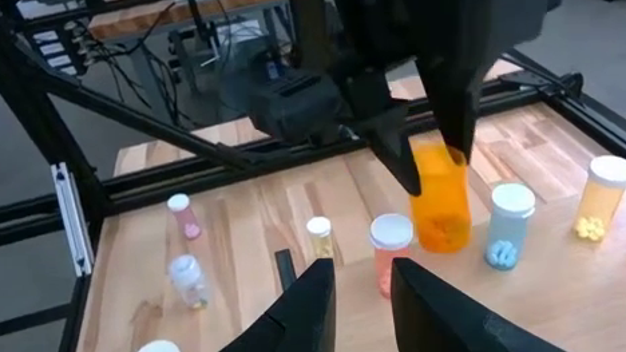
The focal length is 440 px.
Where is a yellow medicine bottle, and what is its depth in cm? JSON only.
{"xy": [610, 169], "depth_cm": 28.5}
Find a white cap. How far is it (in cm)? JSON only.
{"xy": [391, 232], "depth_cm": 27.0}
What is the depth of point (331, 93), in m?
0.21
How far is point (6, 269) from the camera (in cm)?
189.9
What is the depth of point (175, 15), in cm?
143.0
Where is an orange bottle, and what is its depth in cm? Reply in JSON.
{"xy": [438, 208], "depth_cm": 28.7}
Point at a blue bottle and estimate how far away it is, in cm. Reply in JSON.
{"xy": [512, 197], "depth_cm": 27.7}
